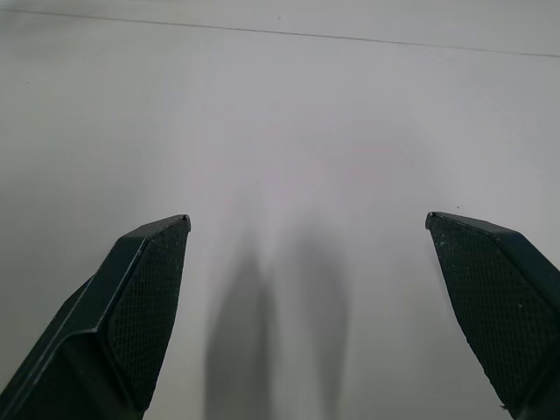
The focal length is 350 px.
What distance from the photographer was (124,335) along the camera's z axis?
6.1 centimetres

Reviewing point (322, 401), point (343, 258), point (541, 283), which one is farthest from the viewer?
point (343, 258)

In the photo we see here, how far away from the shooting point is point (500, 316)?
0.069 metres

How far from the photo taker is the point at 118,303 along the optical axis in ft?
0.195

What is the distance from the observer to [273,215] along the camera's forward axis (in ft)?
0.514

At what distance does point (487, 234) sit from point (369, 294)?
0.066m

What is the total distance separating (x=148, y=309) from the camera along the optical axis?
0.069 metres

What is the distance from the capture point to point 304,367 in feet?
0.381

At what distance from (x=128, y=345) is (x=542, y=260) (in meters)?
0.079

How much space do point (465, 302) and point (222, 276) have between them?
0.086 meters

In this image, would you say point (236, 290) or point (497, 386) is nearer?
point (497, 386)

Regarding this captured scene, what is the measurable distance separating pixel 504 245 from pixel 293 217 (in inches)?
3.75

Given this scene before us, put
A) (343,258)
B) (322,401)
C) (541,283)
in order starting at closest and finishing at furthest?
(541,283), (322,401), (343,258)

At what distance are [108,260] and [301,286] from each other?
0.272ft

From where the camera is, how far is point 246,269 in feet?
0.455

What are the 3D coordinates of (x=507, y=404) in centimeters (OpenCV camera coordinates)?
(4.5, 3.8, 6.6)

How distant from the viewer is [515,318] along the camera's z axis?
65 mm

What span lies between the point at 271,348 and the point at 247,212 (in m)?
0.061

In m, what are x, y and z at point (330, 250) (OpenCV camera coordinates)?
(0.023, 0.017, 0.145)

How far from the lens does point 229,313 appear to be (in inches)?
4.98

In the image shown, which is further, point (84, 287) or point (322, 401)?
point (322, 401)

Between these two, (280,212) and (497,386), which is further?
(280,212)

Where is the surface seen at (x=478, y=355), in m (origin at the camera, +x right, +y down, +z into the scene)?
(0.045, 0.032, 0.076)
